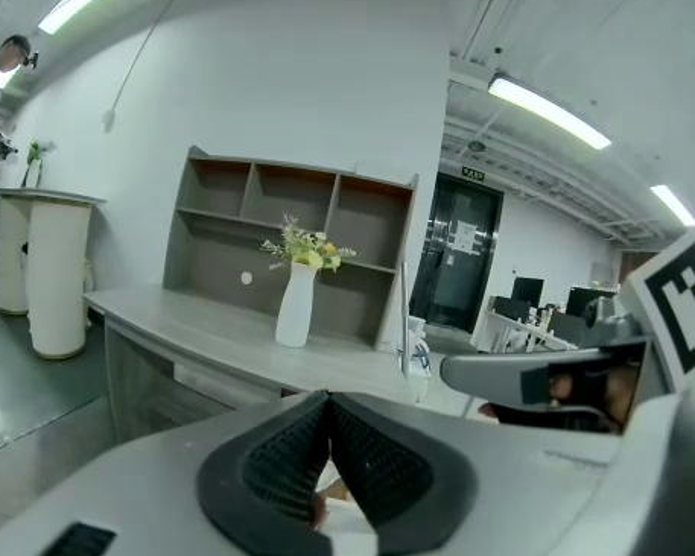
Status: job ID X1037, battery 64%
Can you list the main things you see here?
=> Gripper, desk with shelves, white vase of flowers, dark door, ceiling lights, monitors
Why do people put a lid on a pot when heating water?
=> The lid keeps heat in, so the water boils sooner.
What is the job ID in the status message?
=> X1037
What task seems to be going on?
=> Unclear, perhaps moving a gripper near a desk
How far off is the desk at [228, 334] from whoever took this picture, in cm?
=> around 57.6 centimetres
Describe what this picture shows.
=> A gripper's dark fingers are in front of a grey desk with shelves and a white vase of flowers, in a white-walled room with a dark door and office desks further back.
